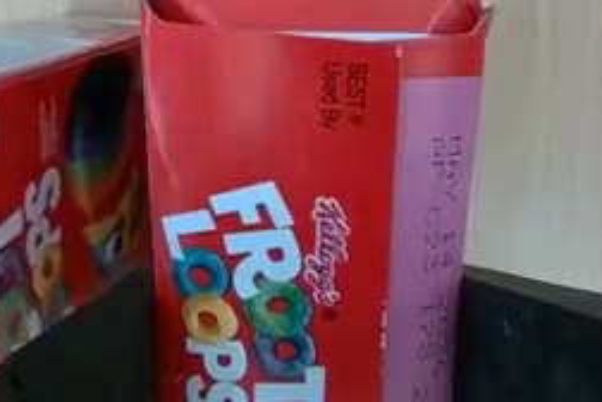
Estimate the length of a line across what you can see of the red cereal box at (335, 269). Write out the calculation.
Real size ≈ 3.6 cm
Endpoints: (155, 268), (459, 271)
Size in pixels = sqrt((459 - 155)^2 + (271 - 268)^2) = 304 px
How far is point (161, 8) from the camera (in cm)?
8.9
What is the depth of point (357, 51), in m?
0.08
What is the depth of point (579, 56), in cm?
19.0
